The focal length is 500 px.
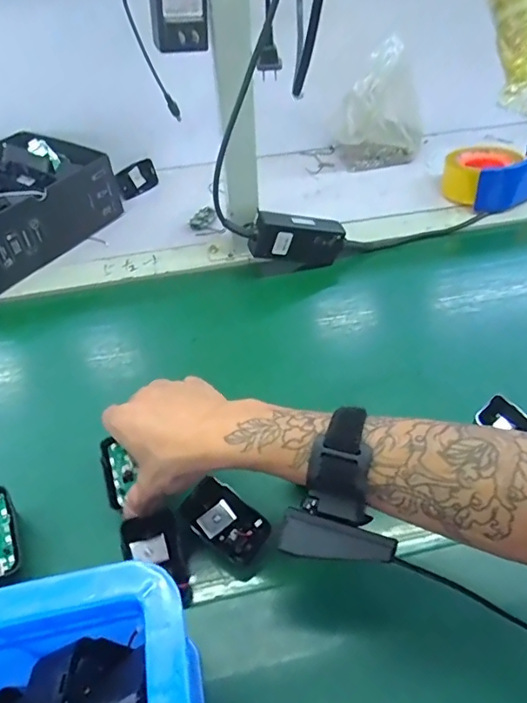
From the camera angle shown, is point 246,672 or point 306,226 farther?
point 306,226

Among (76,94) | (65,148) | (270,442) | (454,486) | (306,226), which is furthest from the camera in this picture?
(76,94)

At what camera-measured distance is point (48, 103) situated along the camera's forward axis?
2.875 ft

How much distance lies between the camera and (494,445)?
0.273 m

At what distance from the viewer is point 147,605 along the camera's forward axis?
9.49 inches

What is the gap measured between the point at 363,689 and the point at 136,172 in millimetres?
732

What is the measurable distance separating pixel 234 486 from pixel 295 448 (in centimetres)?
13.1

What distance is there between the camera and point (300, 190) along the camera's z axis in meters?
0.796

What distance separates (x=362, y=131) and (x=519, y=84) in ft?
2.066

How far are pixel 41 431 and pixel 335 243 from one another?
60.3cm

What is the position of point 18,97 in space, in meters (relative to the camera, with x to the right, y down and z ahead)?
(-0.432, -0.449, 0.882)

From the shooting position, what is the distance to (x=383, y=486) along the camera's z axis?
287 mm

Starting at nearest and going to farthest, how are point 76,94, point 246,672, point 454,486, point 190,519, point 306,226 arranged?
point 454,486
point 246,672
point 190,519
point 306,226
point 76,94

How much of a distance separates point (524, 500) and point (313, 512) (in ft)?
0.388

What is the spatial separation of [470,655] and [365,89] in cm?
69.2

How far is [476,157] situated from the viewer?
2.494ft

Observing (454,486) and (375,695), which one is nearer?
(454,486)

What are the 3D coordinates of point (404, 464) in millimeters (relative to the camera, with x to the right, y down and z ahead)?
(80, 63, 282)

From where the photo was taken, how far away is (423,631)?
363 mm

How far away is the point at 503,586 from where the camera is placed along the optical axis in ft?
1.215

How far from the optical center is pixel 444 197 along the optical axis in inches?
29.68

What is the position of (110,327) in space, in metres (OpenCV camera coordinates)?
(-0.269, -0.042, 0.879)
